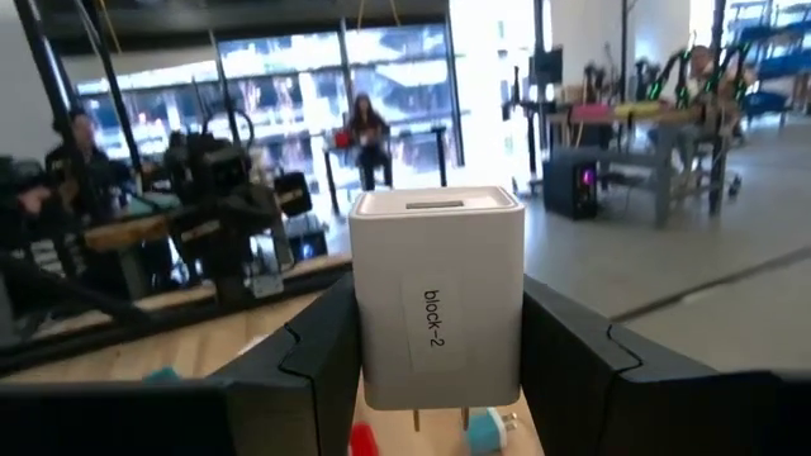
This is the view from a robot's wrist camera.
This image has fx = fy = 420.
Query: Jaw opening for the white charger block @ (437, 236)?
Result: Around 1.4 in.
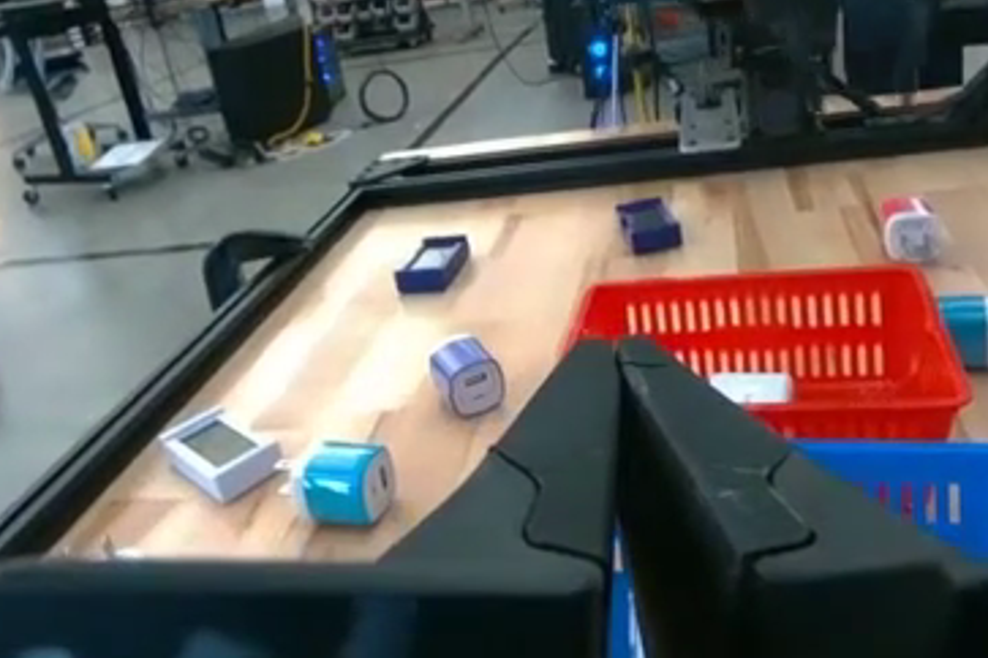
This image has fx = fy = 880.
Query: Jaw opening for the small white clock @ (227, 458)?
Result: Around 1.3 in.
